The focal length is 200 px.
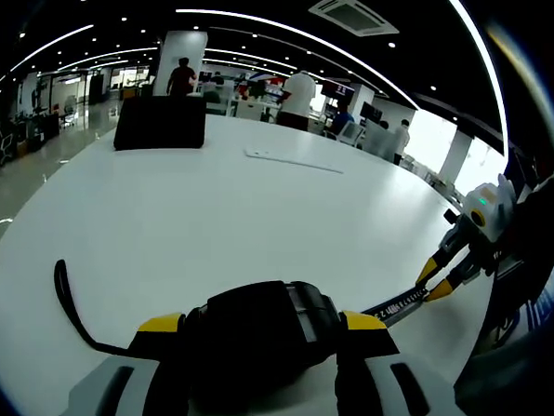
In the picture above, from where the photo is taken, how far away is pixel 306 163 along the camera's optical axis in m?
0.54

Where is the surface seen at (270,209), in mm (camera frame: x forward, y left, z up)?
(291, 10, -3)

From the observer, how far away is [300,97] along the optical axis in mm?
2430

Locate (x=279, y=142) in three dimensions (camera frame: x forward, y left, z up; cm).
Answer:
(66.1, -0.9, 22.6)

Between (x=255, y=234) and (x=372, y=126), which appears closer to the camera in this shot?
(x=255, y=234)

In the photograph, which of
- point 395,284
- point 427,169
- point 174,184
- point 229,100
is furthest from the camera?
point 427,169

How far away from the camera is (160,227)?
0.652 ft

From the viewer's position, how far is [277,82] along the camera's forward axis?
5463mm

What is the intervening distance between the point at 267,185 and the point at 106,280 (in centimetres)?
29.1

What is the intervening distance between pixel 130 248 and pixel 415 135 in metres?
6.62

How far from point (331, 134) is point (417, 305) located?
3.12 m

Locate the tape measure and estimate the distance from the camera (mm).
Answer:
(263, 346), 59 mm

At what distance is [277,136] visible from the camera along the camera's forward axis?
2.455ft

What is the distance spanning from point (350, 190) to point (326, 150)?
14.98 inches

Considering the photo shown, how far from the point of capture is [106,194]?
20.9 centimetres

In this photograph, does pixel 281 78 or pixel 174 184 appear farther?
pixel 281 78

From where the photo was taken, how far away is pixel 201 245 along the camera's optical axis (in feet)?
0.65

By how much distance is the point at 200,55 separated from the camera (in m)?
3.80
